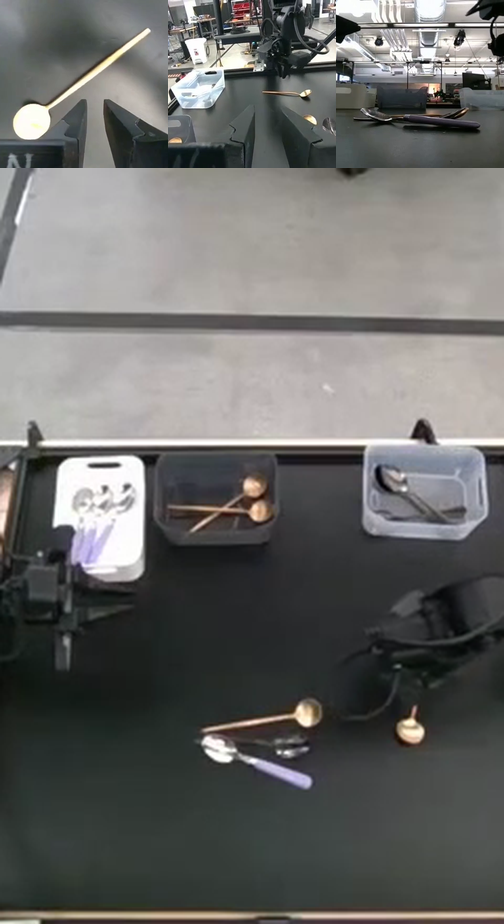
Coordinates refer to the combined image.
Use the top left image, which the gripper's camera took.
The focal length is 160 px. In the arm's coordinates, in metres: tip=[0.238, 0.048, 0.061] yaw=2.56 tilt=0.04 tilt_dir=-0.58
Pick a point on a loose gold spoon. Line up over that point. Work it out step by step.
Loose gold spoon: at (74, 86)
Where the gripper would land: (96, 73)
Gap right in the picture: about -0.026 m
Gap up in the picture: about -0.017 m
Picture right, in the arm's axes = (cos(yaw), sin(yaw)) = (cos(2.56), sin(2.56)) = (-0.836, 0.549)
Picture up, in the arm's axes = (-sin(yaw), cos(yaw)) = (-0.549, -0.836)
Move = gap right * picture right + gap up * picture up = -0.026 * (-0.836, 0.549) + (-0.017) * (-0.549, -0.836) = (0.031, 0.000) m
Goal = tip + move = (0.238, 0.048) + (0.031, 0.000) = (0.269, 0.048) m
Distance to move = sqrt(0.031^2 + 0.000^2) = 0.031 m
Lined up to begin with (within 0.02 m)? 0.031 >= 0.02, so no
